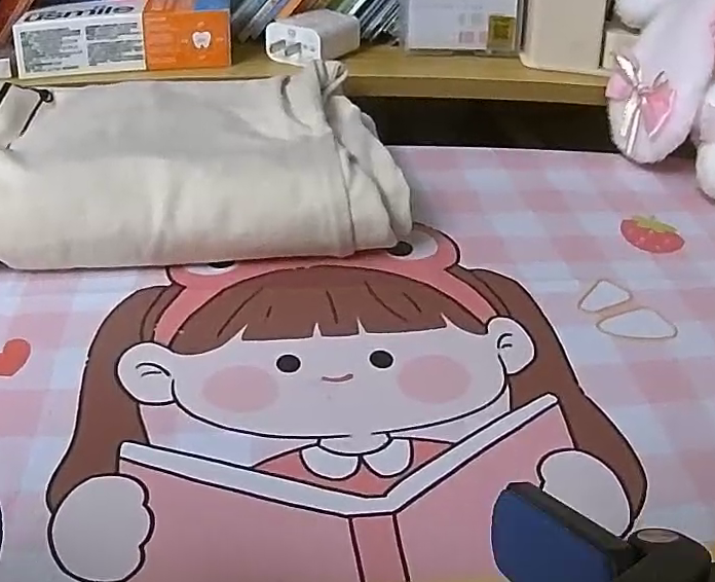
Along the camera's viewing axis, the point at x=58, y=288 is 334 mm out.
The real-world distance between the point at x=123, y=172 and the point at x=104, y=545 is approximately 176 mm.
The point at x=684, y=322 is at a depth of 337 mm.
